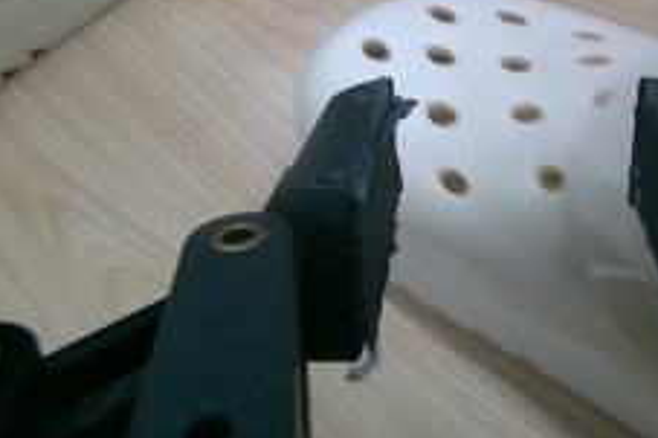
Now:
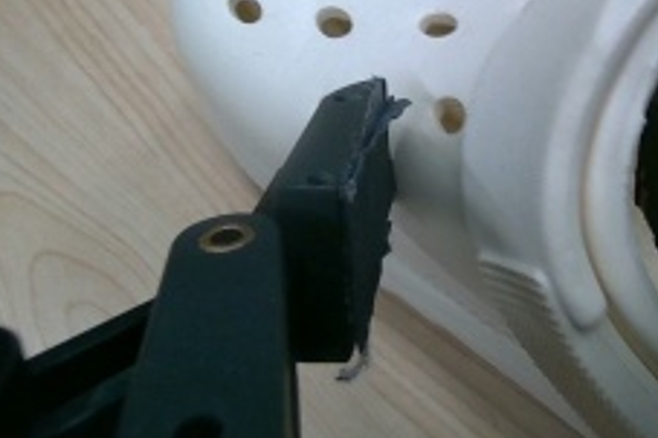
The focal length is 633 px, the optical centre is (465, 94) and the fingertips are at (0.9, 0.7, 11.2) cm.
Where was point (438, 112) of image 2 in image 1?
[538, 175]
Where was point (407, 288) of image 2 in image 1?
[492, 326]
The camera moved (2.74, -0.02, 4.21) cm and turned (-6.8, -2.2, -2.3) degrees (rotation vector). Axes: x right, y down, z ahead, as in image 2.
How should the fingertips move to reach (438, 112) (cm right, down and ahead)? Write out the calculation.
Same point in image 1: (538, 175)
Lens distortion: small
Without the rotation = (538, 175) rotated by (6.8, 2.2, 2.3) degrees = (560, 103)
Disparity in x = 560 - 438 = 122 px
Pixels from centre = 560 - 465 = 95 px
Depth = (focal length * move right - pixels from centre * move ahead) / disparity = (633 * 2.74 - 95 * 4.21) / 122 = (1734.42 - 399.95) / 122 = 1334.47 / 122 = 10.9 cm
Right of the camera = (x - centre x) * depth / focal length = (438 - 465) * 10.9 / 633 = -0.5 cm
Down from the camera = (y - centre y) * depth / focal length = (112 - 94) * 10.9 / 633 = 0.3 cm
From the fingertips = (right, down, depth) - fingertips = (-0.5, 0.3, 10.9) - (0.9, 0.7, 11.2) = (-1.4, -0.4, -0.3) cm
Between the fingers? yes
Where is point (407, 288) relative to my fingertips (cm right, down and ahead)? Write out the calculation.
Same point in image 1: (492, 326)
Lens distortion: small
Without the rotation = (492, 326) rotated by (6.8, 2.2, 2.3) degrees = (507, 246)
Disparity in x = 507 - 407 = 100 px
Pixels from centre = 507 - 465 = 42 px
Depth = (focal length * move right - pixels from centre * move ahead) / disparity = (633 * 2.74 - 42 * 4.21) / 100 = (1734.42 - 176.82) / 100 = 1557.6 / 100 = 15.6 cm
Right of the camera = (x - centre x) * depth / focal length = (407 - 465) * 15.6 / 633 = -1.4 cm
Down from the camera = (y - centre y) * depth / focal length = (288 - 94) * 15.6 / 633 = 4.8 cm
From the fingertips = (right, down, depth) - fingertips = (-1.4, 4.8, 15.6) - (0.9, 0.7, 11.2) = (-2.3, 4.1, 4.4) cm
Between the fingers? no
